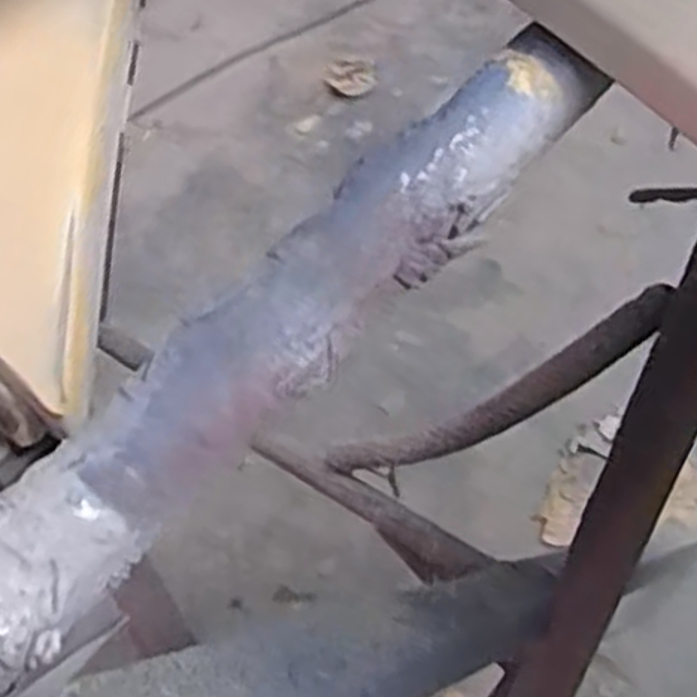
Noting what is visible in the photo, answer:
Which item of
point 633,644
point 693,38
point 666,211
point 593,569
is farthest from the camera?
point 666,211

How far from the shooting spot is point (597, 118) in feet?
4.747

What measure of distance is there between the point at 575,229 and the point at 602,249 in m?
0.049

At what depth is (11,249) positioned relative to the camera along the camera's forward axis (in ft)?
0.656

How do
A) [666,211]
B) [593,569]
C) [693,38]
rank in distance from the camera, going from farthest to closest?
[666,211] → [593,569] → [693,38]

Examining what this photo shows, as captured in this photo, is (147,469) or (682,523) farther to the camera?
(682,523)

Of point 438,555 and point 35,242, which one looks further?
point 438,555

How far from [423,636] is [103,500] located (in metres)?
0.329

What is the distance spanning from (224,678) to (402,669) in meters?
0.112

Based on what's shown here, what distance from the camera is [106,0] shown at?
0.214 meters

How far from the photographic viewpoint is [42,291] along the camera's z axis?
20.0 centimetres

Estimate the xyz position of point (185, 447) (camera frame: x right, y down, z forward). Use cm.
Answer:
(-2.9, 1.8, 18.3)

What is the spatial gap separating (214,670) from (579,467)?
89.7 cm

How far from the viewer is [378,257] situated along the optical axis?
0.656 ft

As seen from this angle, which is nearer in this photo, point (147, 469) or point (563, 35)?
point (147, 469)

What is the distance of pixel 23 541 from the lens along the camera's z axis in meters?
0.172

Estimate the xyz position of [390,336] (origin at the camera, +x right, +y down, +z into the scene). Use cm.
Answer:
(5.4, -1.5, 131.1)

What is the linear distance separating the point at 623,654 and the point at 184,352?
3.269 ft

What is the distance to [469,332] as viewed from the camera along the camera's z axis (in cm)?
131.4

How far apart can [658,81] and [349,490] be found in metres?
0.527

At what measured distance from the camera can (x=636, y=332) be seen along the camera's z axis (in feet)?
1.823

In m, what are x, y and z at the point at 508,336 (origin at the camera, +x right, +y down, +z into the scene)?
(0.208, -0.015, 1.312)

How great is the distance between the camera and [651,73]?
20.7 centimetres
